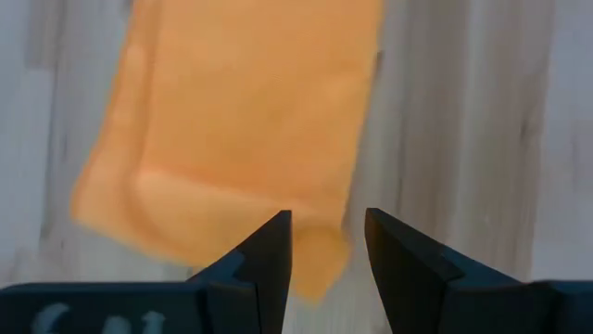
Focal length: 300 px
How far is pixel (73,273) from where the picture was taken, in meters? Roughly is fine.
0.20m

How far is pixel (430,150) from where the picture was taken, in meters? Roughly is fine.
0.17m

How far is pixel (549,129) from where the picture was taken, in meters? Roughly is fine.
0.17m

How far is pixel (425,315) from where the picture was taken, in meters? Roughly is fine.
0.06m

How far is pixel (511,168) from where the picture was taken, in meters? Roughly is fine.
0.17m

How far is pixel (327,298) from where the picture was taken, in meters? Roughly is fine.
0.18m

